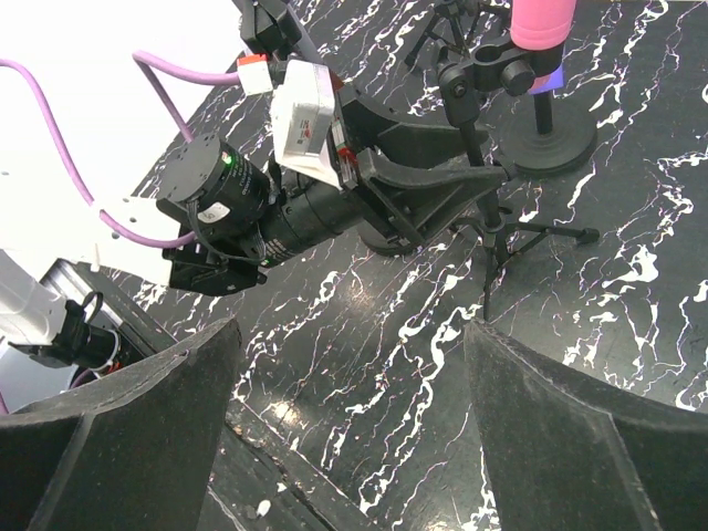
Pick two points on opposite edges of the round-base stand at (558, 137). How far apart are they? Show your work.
Physical size ~ 10.7 cm
Edges: (499, 137), (596, 137)
Size in the image = 596 - 499 = 97 px
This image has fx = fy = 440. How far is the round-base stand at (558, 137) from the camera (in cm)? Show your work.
Depth = focal length * physical size / size in the image = 440 * 10.7 / 97 = 48.5 cm
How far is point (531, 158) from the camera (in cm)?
50.4
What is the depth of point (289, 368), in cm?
53.6
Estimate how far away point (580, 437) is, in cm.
7.3
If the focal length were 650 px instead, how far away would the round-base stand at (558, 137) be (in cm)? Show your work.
Depth = focal length * physical size / size in the image = 650 * 10.7 / 97 = 71.7 cm
